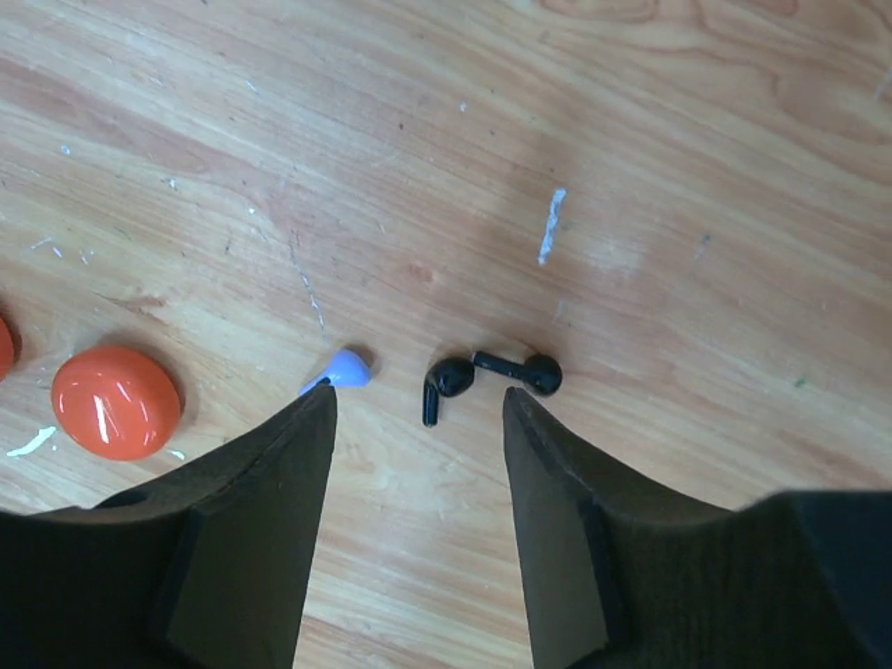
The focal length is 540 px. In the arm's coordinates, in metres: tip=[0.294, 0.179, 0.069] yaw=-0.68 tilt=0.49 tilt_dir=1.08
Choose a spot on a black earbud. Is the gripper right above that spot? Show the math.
Black earbud: at (450, 377)
Where the gripper would land: (440, 326)
Gap right in the image ≈ 0.005 m
Gap up in the image ≈ -0.017 m
Image right, in the arm's axes = (cos(yaw), sin(yaw)) = (cos(-0.68), sin(-0.68)) = (0.778, -0.629)
Image up, in the arm's axes = (-sin(yaw), cos(yaw)) = (0.629, 0.778)
Move = gap right × image right + gap up × image up = 0.005 × (0.778, -0.629) + (-0.017) × (0.629, 0.778) = (-0.007, -0.016) m
Goal = tip + move = (0.294, 0.179) + (-0.007, -0.016) = (0.287, 0.163) m
Distance to move = √((-0.007)² + (-0.016)²) = 0.017 m
Lined up (within 0.02 m)? 0.017 < 0.02, so yes
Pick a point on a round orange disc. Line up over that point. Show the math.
Round orange disc: at (116, 400)
Where the gripper would land: (440, 326)
Gap right in the image ≈ -0.123 m
Gap up in the image ≈ -0.029 m
Image right, in the arm's axes = (cos(yaw), sin(yaw)) = (cos(-0.68), sin(-0.68)) = (0.778, -0.629)
Image up, in the arm's axes = (-sin(yaw), cos(yaw)) = (0.629, 0.778)
Move = gap right × image right + gap up × image up = -0.123 × (0.778, -0.629) + (-0.029) × (0.629, 0.778) = (-0.114, 0.055) m
Goal = tip + move = (0.294, 0.179) + (-0.114, 0.055) = (0.180, 0.234) m
Distance to move = √((-0.114)² + 0.055²) = 0.127 m
Lined up already (within 0.02 m)? 0.127 ≥ 0.02, so no
